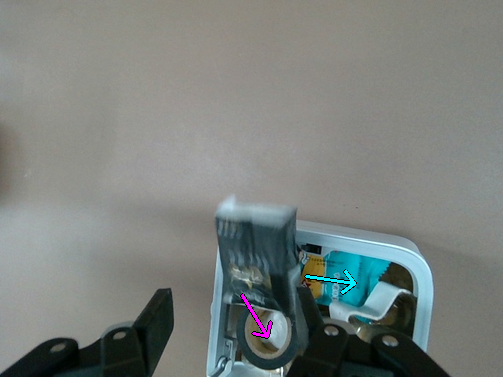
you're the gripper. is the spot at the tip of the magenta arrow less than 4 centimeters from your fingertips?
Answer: no
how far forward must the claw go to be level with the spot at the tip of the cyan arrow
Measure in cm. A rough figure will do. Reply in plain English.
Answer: It's 4 centimeters.
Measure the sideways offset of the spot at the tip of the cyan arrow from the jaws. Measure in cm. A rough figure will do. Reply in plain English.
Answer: 8 centimeters right or so.
